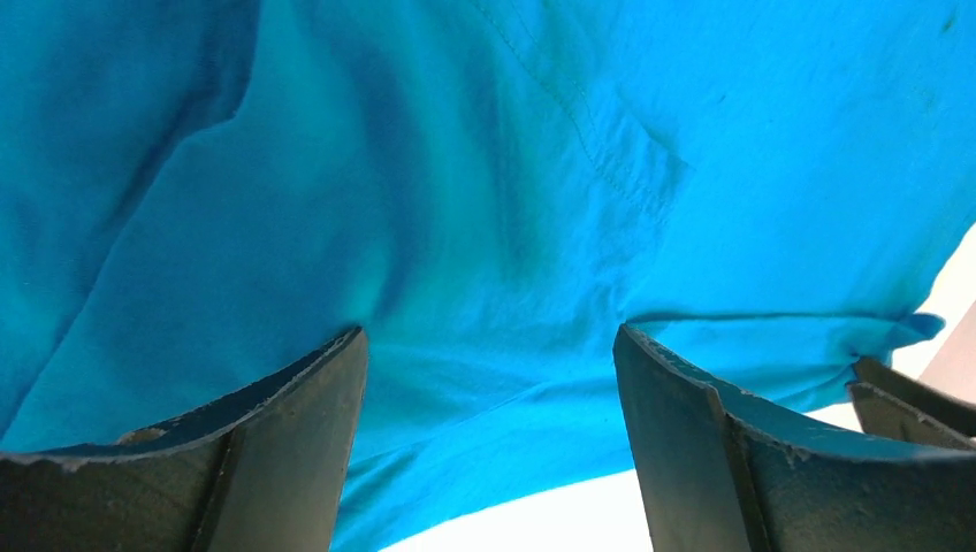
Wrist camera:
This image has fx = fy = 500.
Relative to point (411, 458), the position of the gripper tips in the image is higher.
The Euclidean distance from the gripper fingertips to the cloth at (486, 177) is 2 in.
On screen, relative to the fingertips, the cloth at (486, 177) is higher.
